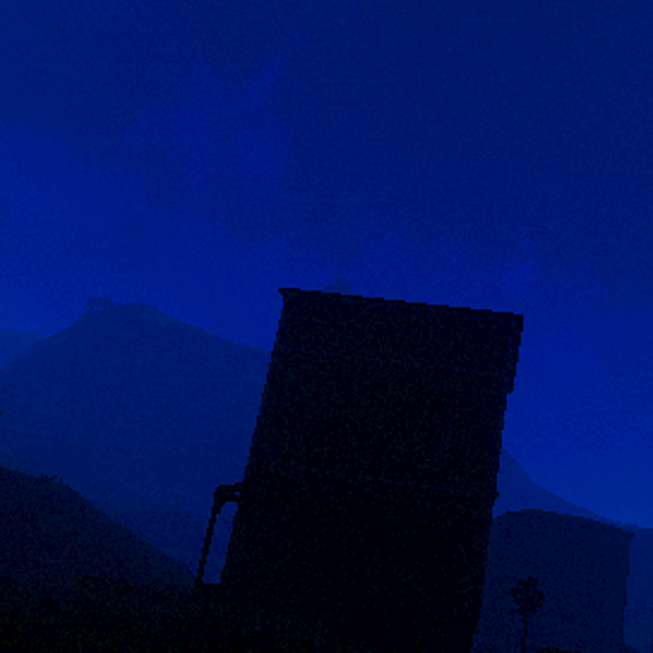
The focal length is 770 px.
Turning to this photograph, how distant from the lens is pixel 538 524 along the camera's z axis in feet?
161

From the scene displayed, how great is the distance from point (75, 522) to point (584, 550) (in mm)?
31154

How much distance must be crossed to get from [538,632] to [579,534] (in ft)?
22.5

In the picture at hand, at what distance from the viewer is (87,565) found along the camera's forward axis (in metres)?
36.3

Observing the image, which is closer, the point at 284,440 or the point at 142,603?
the point at 142,603

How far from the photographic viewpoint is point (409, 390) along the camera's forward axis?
25.3 metres

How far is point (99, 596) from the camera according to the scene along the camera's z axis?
19.4m

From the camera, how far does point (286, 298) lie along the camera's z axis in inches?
1076

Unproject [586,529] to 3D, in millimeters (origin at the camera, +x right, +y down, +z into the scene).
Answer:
(17146, 13320, 48715)

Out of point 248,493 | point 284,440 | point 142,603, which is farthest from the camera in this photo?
point 284,440

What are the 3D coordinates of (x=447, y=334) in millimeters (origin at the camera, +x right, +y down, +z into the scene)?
(4126, 285, 25764)

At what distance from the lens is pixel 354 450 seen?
24.9m

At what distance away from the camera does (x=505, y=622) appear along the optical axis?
154 feet

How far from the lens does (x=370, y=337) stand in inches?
1033

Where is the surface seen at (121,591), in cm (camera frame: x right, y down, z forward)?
(-505, 657, 1914)

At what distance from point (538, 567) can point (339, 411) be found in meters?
29.2

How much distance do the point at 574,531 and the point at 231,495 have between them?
33311 mm

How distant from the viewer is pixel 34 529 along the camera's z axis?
37064 mm

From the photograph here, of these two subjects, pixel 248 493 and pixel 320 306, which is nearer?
pixel 248 493

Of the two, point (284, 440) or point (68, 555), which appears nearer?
point (284, 440)

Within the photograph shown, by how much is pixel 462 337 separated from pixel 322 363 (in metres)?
4.80

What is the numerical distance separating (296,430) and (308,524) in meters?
3.12

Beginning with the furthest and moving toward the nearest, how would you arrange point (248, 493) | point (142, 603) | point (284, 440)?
point (284, 440) > point (248, 493) > point (142, 603)
